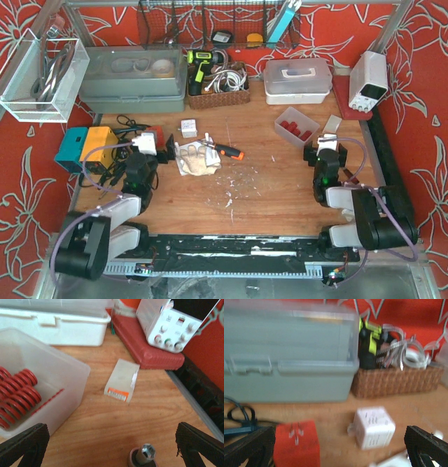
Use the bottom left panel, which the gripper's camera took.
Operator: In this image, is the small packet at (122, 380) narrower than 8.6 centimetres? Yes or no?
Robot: yes
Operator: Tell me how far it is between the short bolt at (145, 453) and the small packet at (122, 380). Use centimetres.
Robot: The distance is about 12.8 centimetres.
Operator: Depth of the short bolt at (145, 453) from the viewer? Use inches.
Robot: 5.8 inches.
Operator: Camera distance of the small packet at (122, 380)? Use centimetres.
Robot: It's about 24.6 centimetres away.
